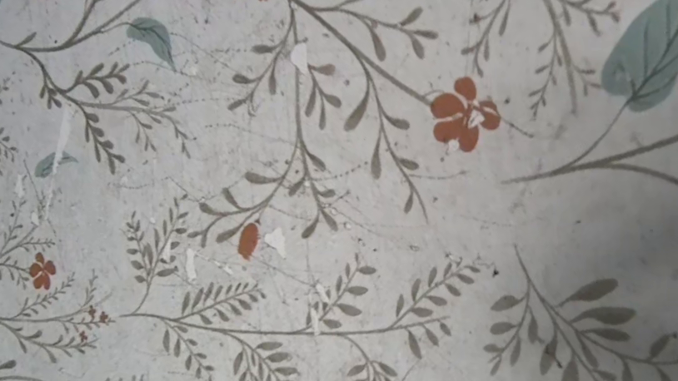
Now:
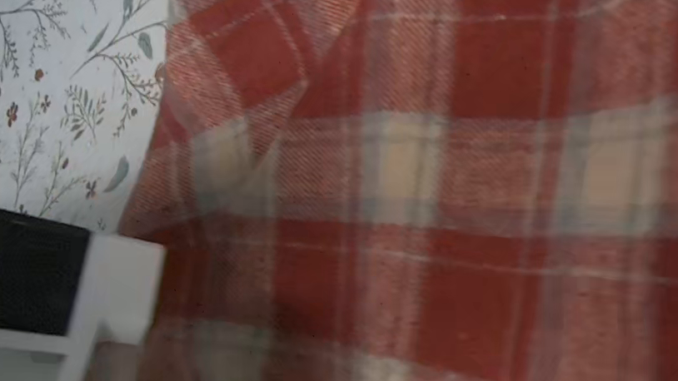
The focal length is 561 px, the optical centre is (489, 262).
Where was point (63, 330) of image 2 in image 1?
out of view
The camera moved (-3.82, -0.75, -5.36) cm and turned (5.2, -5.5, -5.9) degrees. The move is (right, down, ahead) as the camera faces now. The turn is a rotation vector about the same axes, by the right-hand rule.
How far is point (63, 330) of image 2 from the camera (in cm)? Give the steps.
In image 1: out of view, so can't triangulate
Depth by eye ~ 16.5 cm
